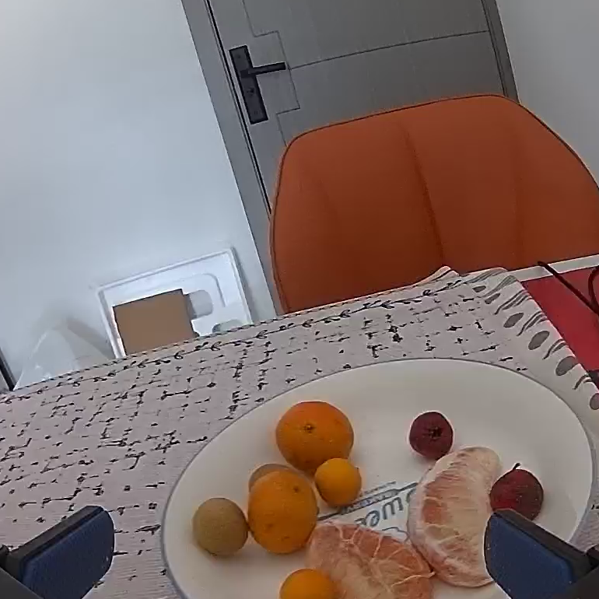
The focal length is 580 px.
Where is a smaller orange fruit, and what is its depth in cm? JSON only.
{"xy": [307, 594], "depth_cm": 22.8}
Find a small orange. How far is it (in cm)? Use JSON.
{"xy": [311, 433], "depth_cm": 31.1}
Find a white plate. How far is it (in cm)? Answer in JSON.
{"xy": [497, 408], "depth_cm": 30.2}
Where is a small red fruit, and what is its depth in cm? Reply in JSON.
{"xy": [519, 492], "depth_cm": 24.2}
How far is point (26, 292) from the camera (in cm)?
182.5
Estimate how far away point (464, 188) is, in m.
0.780
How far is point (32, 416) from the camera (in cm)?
52.8
